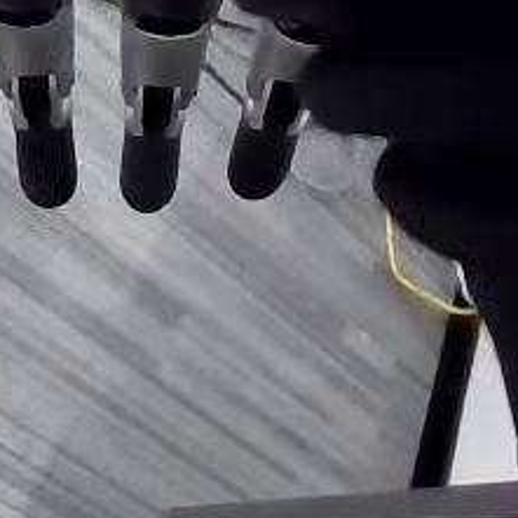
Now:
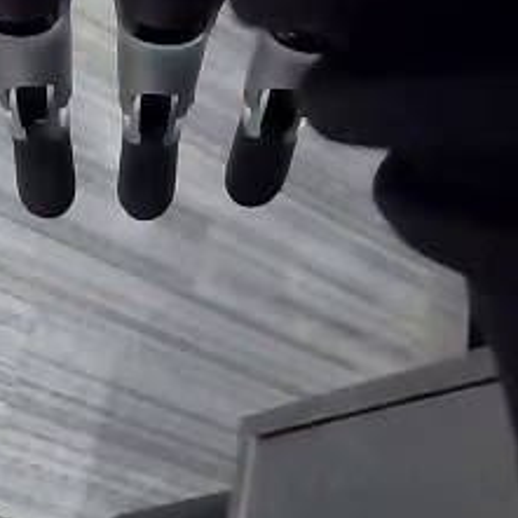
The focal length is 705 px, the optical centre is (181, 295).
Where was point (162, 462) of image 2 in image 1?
out of view
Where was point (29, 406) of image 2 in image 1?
out of view
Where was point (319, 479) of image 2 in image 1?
out of view
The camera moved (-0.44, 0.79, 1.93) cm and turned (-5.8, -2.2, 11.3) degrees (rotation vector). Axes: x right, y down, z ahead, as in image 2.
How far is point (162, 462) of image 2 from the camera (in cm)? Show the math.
Same point in image 1: out of view, so can't triangulate
Estimated depth ≈ 70.4 cm
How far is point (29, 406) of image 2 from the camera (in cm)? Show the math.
Same point in image 1: out of view, so can't triangulate
Estimated depth ≈ 65.6 cm
